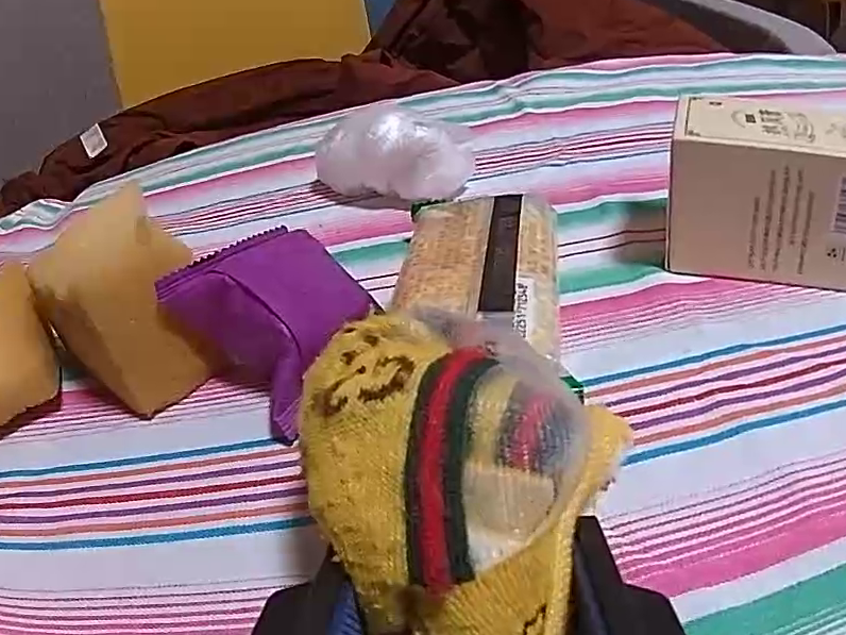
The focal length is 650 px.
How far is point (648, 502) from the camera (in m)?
0.140
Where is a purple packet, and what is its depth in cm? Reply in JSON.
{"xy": [270, 297], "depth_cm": 17.0}
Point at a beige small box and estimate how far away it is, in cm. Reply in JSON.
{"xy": [796, 196], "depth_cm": 18.2}
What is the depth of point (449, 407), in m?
0.093
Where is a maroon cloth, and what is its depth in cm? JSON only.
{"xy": [489, 4], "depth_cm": 68.1}
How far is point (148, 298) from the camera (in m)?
0.172
